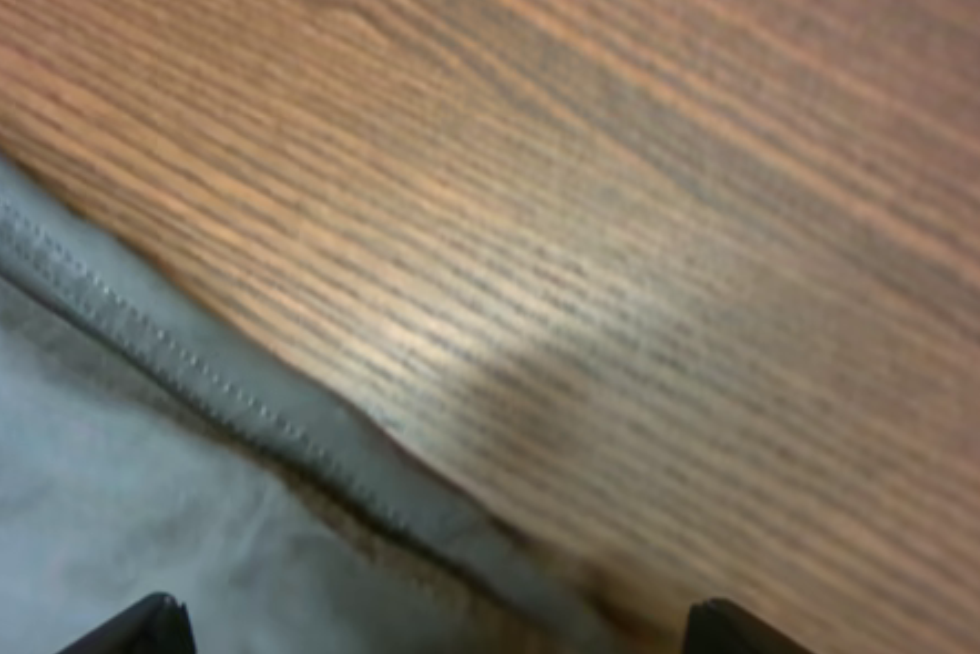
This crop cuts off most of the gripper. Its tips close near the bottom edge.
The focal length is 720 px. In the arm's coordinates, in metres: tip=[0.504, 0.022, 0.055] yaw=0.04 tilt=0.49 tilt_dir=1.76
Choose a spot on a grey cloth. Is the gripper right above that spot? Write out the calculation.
Grey cloth: pixel (5, 411)
Going straight down, the gripper lands at: (457, 551)
Offset right in the image ≈ -0.099 m
Offset up in the image ≈ 0.029 m
Image right, in the arm's axes = (cos(yaw), sin(yaw)) = (cos(0.04), sin(0.04)) = (0.999, 0.040)
Image up, in the arm's axes = (-sin(yaw), cos(yaw)) = (-0.040, 0.999)
Move = offset right × image right + offset up × image up = -0.099 × (0.999, 0.040) + 0.029 × (-0.040, 0.999) = (-0.100, 0.025) m
New position = tip + move = (0.504, 0.022) + (-0.100, 0.025) = (0.404, 0.047) m
Distance to move = √((-0.100)² + 0.025²) = 0.103 m
Lined up (within 0.02 m)? 0.103 ≥ 0.02, so no
